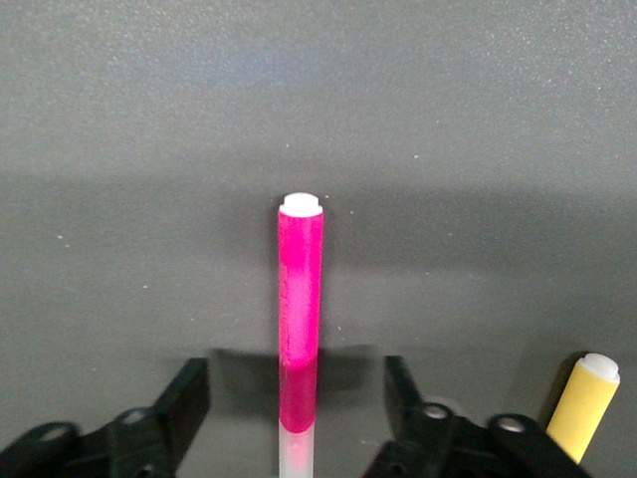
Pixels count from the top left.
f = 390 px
does the pink marker fall within 1.8 cm of gripper tips
Yes or no?

no

